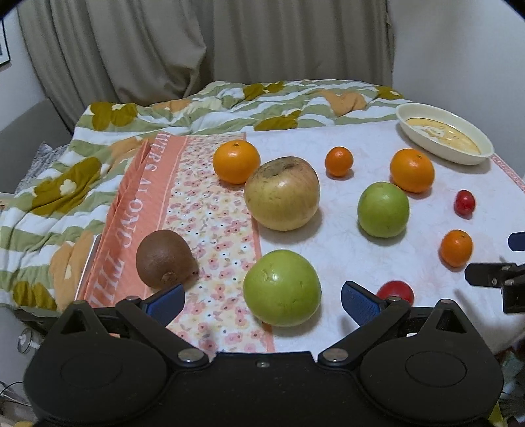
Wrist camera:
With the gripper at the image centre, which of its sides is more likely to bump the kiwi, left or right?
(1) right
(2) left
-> (2)
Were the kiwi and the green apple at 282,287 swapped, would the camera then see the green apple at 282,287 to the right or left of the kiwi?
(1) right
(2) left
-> (2)
